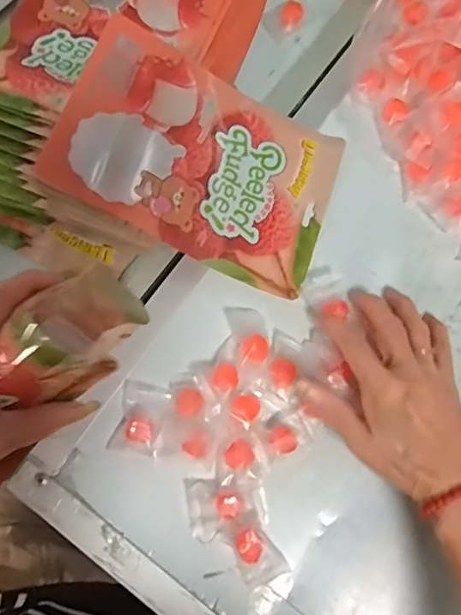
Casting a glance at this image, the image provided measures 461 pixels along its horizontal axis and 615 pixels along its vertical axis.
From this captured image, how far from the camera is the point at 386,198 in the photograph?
431 millimetres

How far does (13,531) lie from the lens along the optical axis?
0.467 meters

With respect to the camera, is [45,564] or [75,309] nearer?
[75,309]

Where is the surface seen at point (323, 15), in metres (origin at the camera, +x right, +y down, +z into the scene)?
(0.089, -0.281, 0.484)

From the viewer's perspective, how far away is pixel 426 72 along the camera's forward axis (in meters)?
0.421

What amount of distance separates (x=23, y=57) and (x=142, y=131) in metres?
0.130

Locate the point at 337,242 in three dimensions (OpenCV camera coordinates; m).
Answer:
(0.090, -0.055, 0.423)

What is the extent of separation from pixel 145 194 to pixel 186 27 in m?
0.171

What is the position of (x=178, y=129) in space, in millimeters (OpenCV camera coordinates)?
(-41, -140, 396)

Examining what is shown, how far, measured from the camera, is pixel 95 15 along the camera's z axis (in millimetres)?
437

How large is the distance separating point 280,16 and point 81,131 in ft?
0.816

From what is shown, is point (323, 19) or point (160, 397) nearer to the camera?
point (160, 397)

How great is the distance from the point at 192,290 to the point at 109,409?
115 mm

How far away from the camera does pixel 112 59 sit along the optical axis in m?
0.381

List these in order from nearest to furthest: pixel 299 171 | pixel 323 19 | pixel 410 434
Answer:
pixel 410 434 < pixel 299 171 < pixel 323 19

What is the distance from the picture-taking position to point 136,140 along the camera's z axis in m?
0.375

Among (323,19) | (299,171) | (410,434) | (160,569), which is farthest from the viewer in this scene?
(323,19)

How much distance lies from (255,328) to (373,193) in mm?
156

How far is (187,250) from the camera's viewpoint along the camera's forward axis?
0.388m

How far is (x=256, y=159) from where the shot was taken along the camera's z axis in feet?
1.401

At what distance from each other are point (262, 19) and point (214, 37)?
78mm

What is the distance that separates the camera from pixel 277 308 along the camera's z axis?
15.97 inches

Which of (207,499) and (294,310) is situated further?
(294,310)
